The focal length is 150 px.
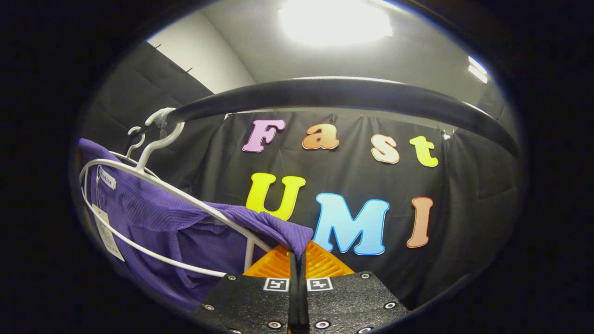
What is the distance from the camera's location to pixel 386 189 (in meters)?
0.67

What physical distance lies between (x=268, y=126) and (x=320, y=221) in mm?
893

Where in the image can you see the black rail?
(343,95)

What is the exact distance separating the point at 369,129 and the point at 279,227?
1.04 metres

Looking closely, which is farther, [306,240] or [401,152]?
[401,152]

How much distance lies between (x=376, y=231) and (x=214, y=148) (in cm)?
125.1

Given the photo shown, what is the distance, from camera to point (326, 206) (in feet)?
2.22

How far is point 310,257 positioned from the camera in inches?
3.92

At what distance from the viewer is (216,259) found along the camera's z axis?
12.8cm

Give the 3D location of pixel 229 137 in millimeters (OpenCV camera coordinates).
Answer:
(-573, -314, 1134)

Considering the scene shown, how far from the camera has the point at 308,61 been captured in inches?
64.29

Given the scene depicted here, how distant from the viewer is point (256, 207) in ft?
2.52

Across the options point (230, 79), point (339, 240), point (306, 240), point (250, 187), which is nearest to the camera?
point (306, 240)

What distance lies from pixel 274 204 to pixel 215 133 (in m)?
0.93

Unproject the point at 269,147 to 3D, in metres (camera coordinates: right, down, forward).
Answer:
(-0.195, -0.185, 1.025)

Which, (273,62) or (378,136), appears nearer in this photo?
(378,136)

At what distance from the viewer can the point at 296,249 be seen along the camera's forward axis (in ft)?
0.36

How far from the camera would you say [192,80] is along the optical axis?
31.89 inches
